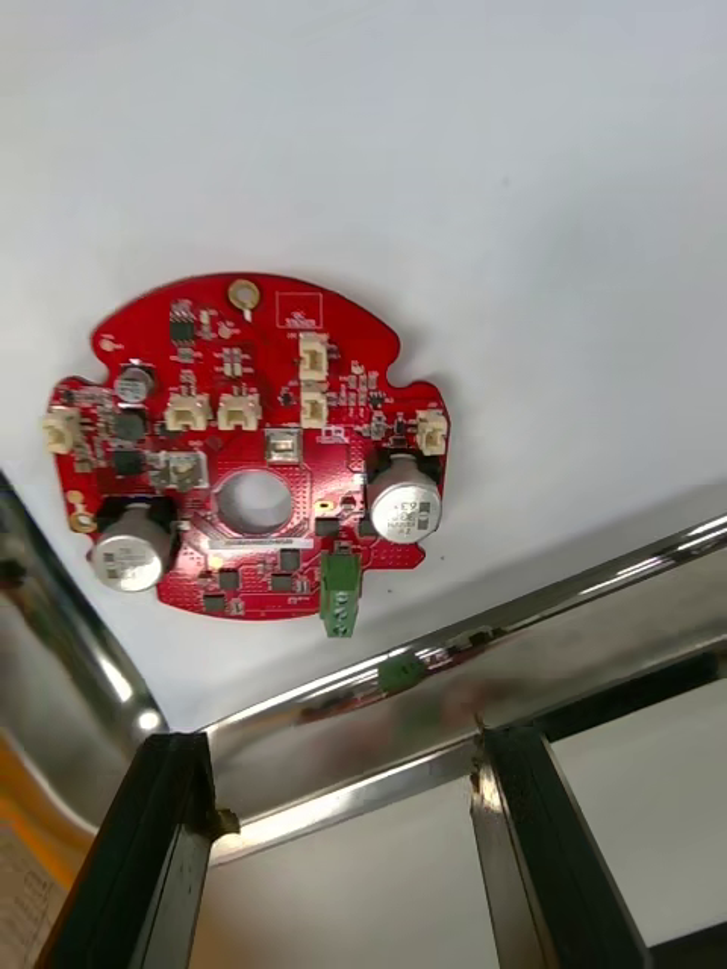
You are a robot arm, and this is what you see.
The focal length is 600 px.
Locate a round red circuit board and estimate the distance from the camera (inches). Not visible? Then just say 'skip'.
(252, 445), 5.4 in
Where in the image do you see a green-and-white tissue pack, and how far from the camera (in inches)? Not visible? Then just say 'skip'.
skip
